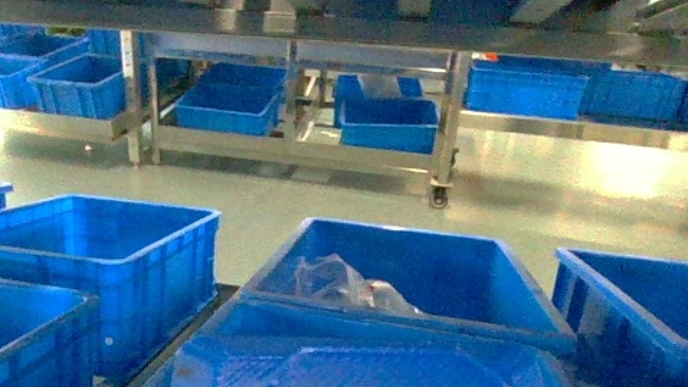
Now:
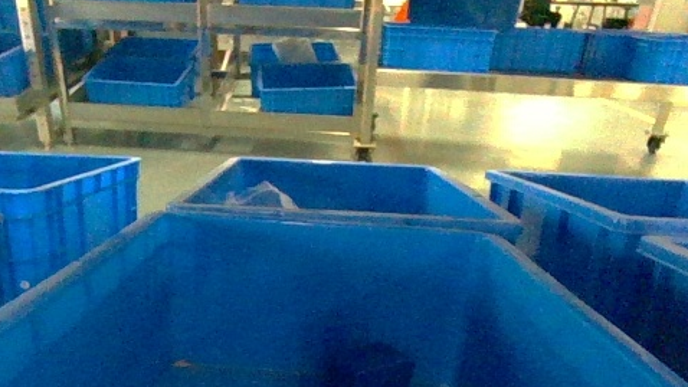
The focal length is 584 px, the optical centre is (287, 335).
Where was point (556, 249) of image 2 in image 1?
[615, 350]
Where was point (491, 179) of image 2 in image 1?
[560, 258]
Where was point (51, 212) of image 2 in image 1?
[137, 277]
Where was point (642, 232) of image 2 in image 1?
out of view
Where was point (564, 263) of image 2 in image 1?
[622, 367]
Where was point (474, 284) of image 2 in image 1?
out of view
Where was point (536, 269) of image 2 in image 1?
out of view
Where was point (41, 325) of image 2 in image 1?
out of view
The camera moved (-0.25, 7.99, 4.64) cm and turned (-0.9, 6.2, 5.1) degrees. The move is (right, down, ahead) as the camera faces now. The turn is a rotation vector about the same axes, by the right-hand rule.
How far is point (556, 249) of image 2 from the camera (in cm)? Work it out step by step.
Match in image 1: (615, 350)
Lens distortion: small
Without the rotation = (615, 350) rotated by (0.9, -6.2, -5.1) degrees = (536, 315)
Disparity in y = 315 - 249 = 66 px
Pixels from centre = 315 - 335 = -20 px
Depth = (focal length * move down - pixels from centre * move ahead) / disparity = (584 * 7.99 - (-20) * 4.64) / 66 = (4666.16 - (-92.8)) / 66 = 4758.96 / 66 = 72.1 cm
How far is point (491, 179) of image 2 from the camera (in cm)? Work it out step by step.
Match in image 1: (560, 258)
Lens distortion: small
Without the rotation = (560, 258) rotated by (0.9, -6.2, -5.1) degrees = (479, 232)
Disparity in y = 232 - 179 = 53 px
Pixels from centre = 232 - 335 = -103 px
Depth = (focal length * move down - pixels from centre * move ahead) / disparity = (584 * 7.99 - (-103) * 4.64) / 53 = (4666.16 - (-477.92)) / 53 = 5144.08 / 53 = 97.1 cm
